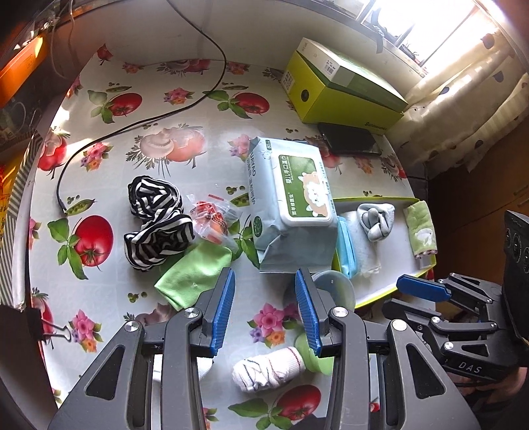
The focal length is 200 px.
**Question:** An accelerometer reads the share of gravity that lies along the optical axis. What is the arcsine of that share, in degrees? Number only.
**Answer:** 63

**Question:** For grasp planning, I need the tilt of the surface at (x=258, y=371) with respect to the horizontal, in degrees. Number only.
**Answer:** 33

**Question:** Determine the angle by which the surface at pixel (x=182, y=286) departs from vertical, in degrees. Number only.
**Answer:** 67

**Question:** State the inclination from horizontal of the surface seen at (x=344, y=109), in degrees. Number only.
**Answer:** 89

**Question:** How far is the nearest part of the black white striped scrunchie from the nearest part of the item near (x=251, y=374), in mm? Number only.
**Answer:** 133

